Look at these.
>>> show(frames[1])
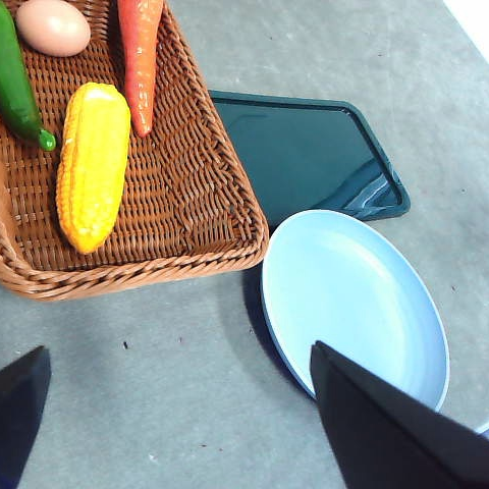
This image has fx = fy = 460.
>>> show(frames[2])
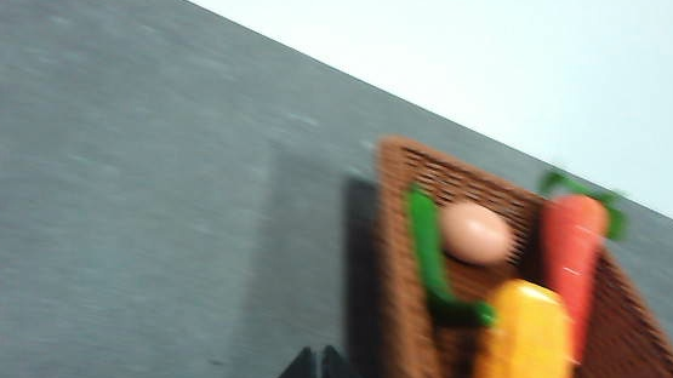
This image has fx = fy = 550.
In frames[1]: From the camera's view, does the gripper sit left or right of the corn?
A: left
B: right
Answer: B
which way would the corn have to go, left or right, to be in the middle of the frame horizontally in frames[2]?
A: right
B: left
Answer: B
